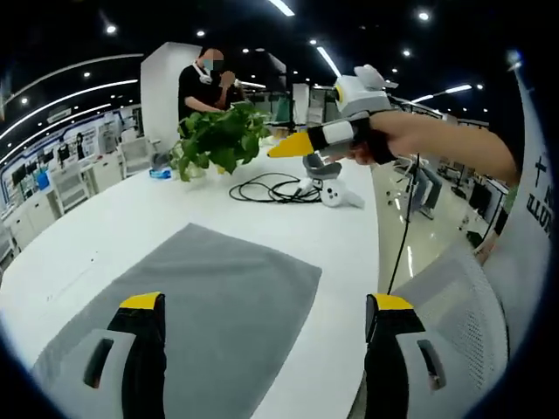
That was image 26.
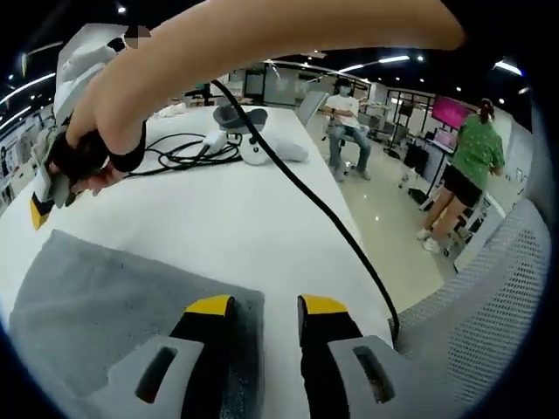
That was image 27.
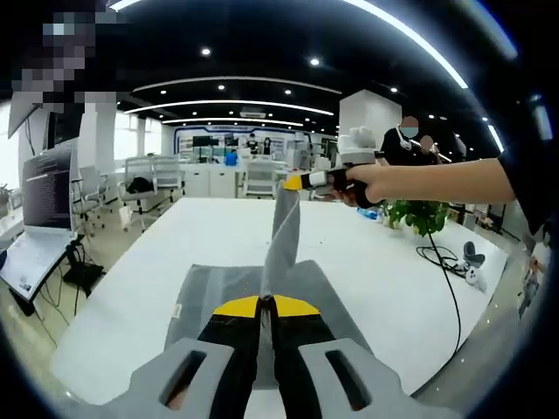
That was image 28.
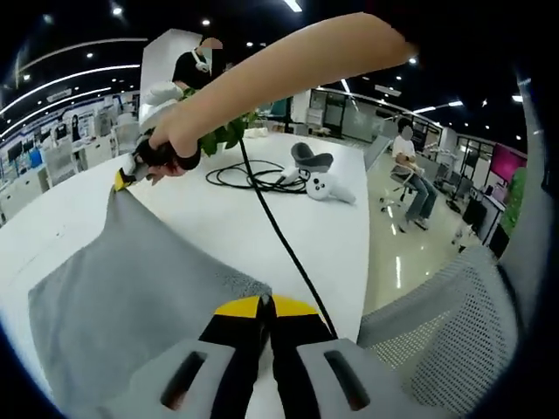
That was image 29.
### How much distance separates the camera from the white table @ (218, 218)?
35.6 centimetres

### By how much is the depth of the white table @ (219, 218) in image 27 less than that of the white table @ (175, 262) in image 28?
26.3 centimetres

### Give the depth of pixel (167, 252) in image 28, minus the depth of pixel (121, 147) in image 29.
-126.0 centimetres

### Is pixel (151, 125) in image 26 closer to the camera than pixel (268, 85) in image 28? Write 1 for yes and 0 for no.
1

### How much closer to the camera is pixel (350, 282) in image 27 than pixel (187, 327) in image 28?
11.9 centimetres

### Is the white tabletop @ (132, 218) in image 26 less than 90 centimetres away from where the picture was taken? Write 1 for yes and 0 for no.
1

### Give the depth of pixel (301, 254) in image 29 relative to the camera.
29.5 centimetres

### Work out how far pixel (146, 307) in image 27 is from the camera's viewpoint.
11.1 centimetres

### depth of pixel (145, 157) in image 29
20.9 centimetres

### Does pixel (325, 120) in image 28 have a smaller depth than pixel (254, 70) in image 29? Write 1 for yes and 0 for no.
0

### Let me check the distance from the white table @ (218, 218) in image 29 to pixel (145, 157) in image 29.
18.7 centimetres

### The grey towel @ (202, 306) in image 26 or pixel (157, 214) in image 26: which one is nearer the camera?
the grey towel @ (202, 306) in image 26

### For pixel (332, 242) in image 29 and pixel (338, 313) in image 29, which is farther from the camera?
pixel (332, 242) in image 29

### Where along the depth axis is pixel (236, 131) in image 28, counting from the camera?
560.3 centimetres

